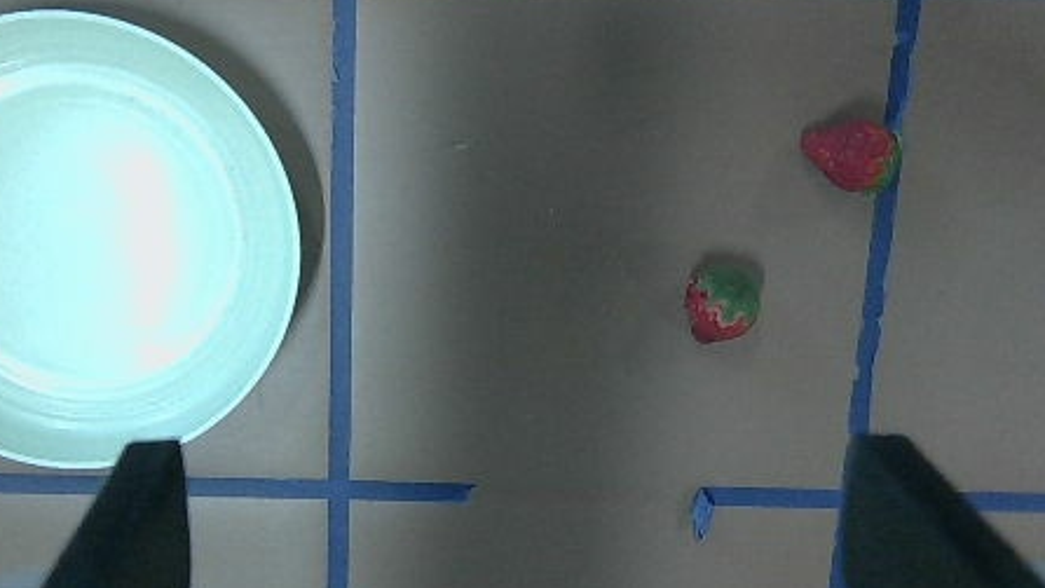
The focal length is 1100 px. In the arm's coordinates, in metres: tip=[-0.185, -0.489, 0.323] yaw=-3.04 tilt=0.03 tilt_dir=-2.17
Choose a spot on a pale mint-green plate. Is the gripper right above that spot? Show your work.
Pale mint-green plate: at (69, 233)
Spot straight below the gripper: (462, 157)
Offset right in the picture ≈ -0.173 m
Offset up in the picture ≈ -0.030 m
Picture right, in the arm's axes = (cos(yaw), sin(yaw)) = (cos(-3.04), sin(-3.04)) = (-0.995, -0.101)
Picture up, in the arm's axes = (-sin(yaw), cos(yaw)) = (0.101, -0.995)
Move = offset right × picture right + offset up × picture up = -0.173 × (-0.995, -0.101) + (-0.030) × (0.101, -0.995) = (0.169, 0.047) m
Goal = tip + move = (-0.185, -0.489) + (0.169, 0.047) = (-0.016, -0.442) m
Length of the move = √(0.169² + 0.047²) = 0.175 m
Lined up (within 0.02 m)? 0.175 ≥ 0.02, so no
